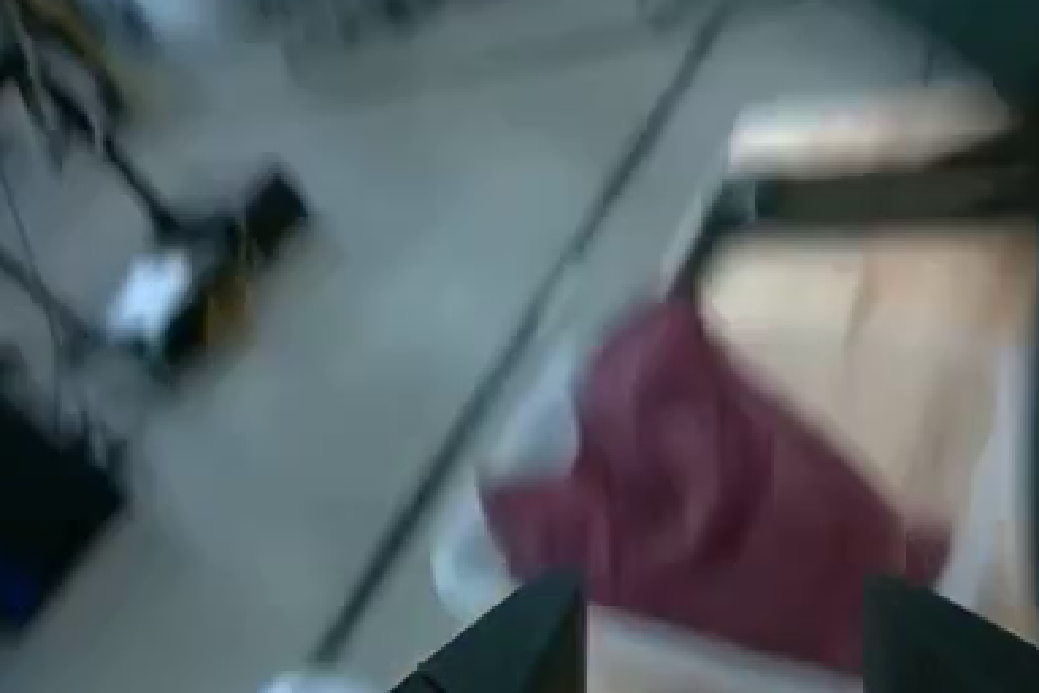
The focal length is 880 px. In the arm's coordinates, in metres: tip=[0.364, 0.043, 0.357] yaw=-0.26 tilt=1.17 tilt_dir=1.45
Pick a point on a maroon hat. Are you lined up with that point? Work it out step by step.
Maroon hat: at (712, 510)
Spot straight below the gripper: below the picture
Offset right in the picture ≈ -0.052 m
Offset up in the picture ≈ 0.206 m
Picture right, in the arm's axes = (cos(yaw), sin(yaw)) = (cos(-0.26), sin(-0.26)) = (0.966, -0.257)
Picture up, in the arm's axes = (-sin(yaw), cos(yaw)) = (0.257, 0.966)
Move = offset right × picture right + offset up × picture up = -0.052 × (0.966, -0.257) + 0.206 × (0.257, 0.966) = (0.003, 0.212) m
New position = tip + move = (0.364, 0.043) + (0.003, 0.212) = (0.367, 0.255) m
Length of the move = √(0.003² + 0.212²) = 0.212 m
Lined up (within 0.02 m)? 0.212 ≥ 0.02, so no
